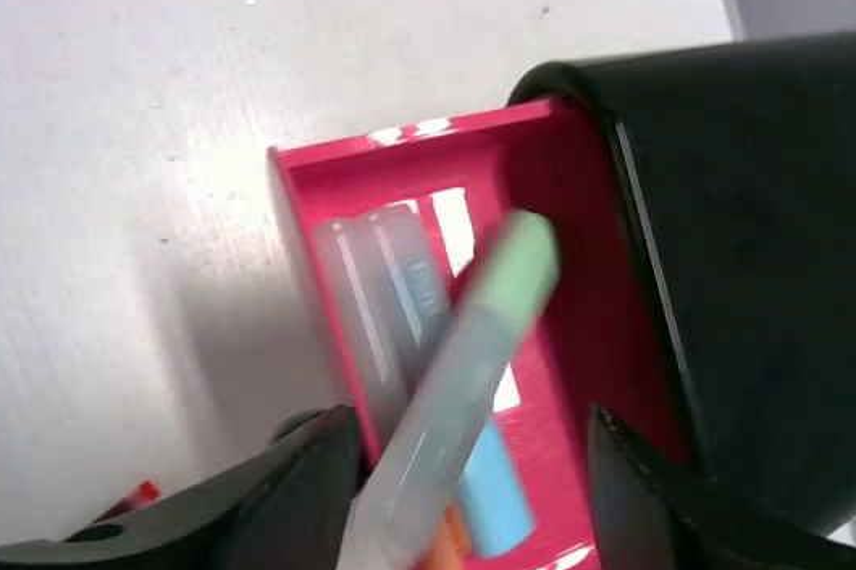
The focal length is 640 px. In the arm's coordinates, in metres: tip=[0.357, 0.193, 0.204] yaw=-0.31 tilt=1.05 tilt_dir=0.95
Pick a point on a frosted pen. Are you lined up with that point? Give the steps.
Frosted pen: pixel (406, 496)
Going straight down, the gripper lands at: (429, 419)
Gap right in the picture: about -0.007 m
Gap up in the picture: about -0.019 m
Picture right, in the arm's axes = (cos(yaw), sin(yaw)) = (cos(-0.31), sin(-0.31)) = (0.952, -0.305)
Picture up, in the arm's axes = (-sin(yaw), cos(yaw)) = (0.305, 0.952)
Move = gap right * picture right + gap up * picture up = -0.007 * (0.952, -0.305) + (-0.019) * (0.305, 0.952) = (-0.012, -0.016) m
New position = tip + move = (0.357, 0.193) + (-0.012, -0.016) = (0.345, 0.177) m
Length of the move = sqrt((-0.012)^2 + (-0.016)^2) = 0.02000 m
Lined up (within 0.02 m)? 0.02000 >= 0.02, so no
